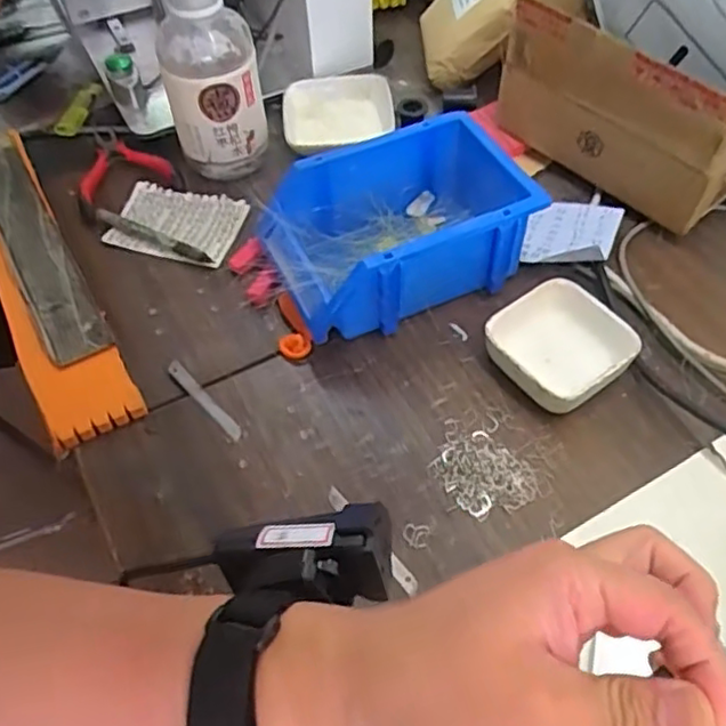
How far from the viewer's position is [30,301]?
522mm

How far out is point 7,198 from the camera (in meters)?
0.585

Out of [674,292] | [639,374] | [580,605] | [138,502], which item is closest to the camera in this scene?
[580,605]

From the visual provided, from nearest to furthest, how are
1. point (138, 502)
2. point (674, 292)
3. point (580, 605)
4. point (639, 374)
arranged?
point (580, 605) < point (138, 502) < point (639, 374) < point (674, 292)

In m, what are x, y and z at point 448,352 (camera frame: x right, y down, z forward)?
(0.061, -0.008, 0.513)

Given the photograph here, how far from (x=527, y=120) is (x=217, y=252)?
28.7 cm

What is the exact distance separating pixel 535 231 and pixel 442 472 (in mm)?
230

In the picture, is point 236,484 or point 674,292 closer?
point 236,484

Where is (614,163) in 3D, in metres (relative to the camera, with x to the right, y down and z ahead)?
(0.202, -0.160, 0.571)

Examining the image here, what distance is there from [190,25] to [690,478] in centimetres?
48.4

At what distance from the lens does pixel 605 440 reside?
0.471 metres

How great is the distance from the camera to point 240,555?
308 millimetres

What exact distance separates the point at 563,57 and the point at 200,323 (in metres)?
0.342

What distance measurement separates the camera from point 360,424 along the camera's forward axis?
1.571 feet

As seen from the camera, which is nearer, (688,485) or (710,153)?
(688,485)

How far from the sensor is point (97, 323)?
51.4 cm

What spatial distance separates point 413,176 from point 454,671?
1.400 ft

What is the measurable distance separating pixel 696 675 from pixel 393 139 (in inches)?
16.62

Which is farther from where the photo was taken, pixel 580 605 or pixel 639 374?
pixel 639 374

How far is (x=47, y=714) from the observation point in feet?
0.925

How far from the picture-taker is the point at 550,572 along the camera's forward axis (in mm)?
250

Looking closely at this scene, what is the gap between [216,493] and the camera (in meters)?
0.451

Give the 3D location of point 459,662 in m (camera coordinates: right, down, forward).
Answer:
(0.031, 0.096, 0.229)
